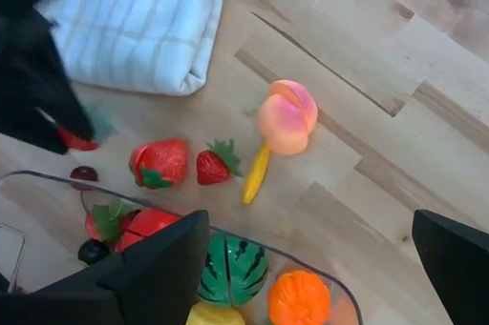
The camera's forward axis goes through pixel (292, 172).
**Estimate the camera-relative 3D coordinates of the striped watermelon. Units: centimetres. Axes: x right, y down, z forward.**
(-4.2, 7.8, 22.6)

